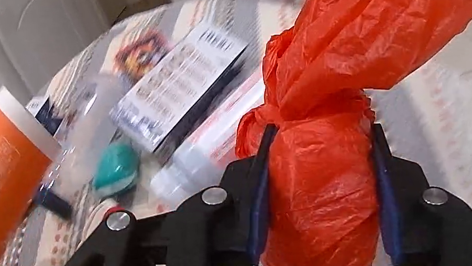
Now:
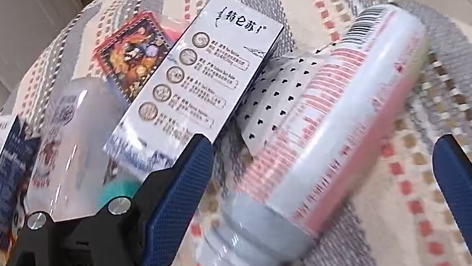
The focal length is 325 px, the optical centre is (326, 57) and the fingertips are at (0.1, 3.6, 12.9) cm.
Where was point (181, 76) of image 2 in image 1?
[169, 73]
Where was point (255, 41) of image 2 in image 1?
[224, 54]
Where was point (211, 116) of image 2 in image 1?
[183, 101]
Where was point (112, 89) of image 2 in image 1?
[124, 81]
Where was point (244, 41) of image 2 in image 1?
[217, 53]
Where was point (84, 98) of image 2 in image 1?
[103, 85]
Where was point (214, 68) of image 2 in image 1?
[192, 70]
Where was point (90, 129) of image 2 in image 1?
[104, 106]
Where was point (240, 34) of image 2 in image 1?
[215, 48]
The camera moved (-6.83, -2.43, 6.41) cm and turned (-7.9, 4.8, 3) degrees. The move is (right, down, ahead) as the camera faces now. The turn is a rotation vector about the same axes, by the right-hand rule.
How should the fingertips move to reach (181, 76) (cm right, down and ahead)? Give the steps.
In image 1: (169, 73)
Lens distortion: too large to triangulate
Depth by eye ~ 17.3 cm
Right of the camera ~ -8.3 cm
Down from the camera ~ 1.0 cm
Offset = (right, down, depth) - fingertips = (-8.3, 1.0, 17.3) - (0.1, 3.6, 12.9) = (-8.4, -2.6, 4.4) cm
Between the fingers? no
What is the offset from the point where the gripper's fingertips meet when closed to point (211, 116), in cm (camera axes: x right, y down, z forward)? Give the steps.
In image 1: (183, 101)
Lens distortion: too large to triangulate
Depth by eye ~ 16.7 cm
Right of the camera ~ -6.3 cm
Down from the camera ~ 3.2 cm
Offset = (right, down, depth) - fingertips = (-6.3, 3.2, 16.7) - (0.1, 3.6, 12.9) = (-6.4, -0.4, 3.8) cm
Between the fingers? no
